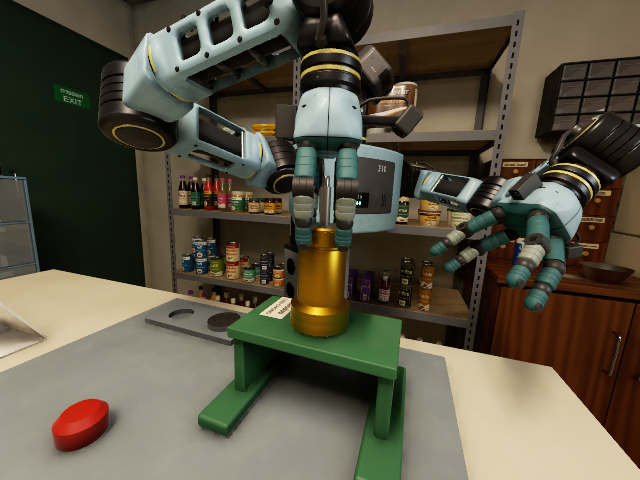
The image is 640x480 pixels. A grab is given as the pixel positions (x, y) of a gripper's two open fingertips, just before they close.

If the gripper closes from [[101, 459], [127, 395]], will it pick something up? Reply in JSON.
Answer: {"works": false, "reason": "slips"}

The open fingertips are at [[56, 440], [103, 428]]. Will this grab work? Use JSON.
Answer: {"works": false, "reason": "too_narrow"}

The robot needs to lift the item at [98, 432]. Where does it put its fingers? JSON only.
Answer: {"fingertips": [[35, 451], [123, 411]]}

